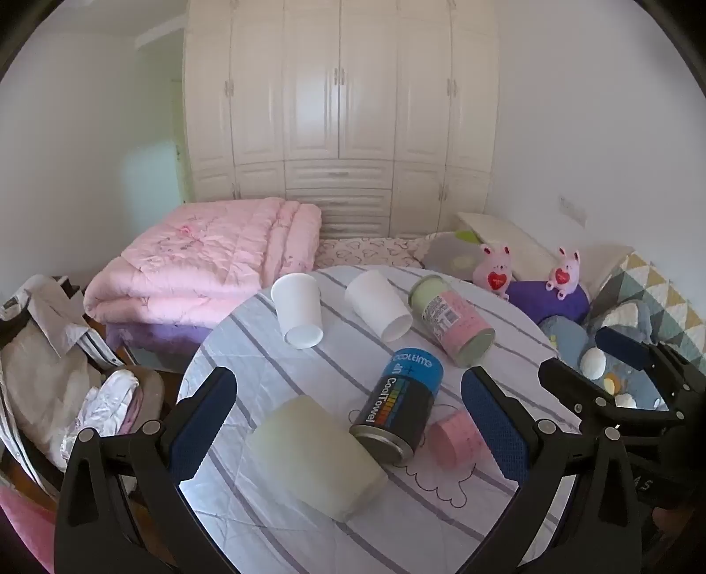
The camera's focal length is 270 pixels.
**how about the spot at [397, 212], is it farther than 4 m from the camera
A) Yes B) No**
B) No

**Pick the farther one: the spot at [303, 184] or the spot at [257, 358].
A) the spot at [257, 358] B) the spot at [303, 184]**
B) the spot at [303, 184]

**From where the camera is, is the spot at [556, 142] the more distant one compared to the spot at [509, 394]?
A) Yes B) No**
A) Yes

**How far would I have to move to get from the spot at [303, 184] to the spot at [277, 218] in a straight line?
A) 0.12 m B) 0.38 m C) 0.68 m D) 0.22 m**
C) 0.68 m

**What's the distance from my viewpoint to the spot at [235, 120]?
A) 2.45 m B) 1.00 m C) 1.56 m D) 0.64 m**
C) 1.56 m

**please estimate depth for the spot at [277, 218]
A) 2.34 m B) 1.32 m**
B) 1.32 m

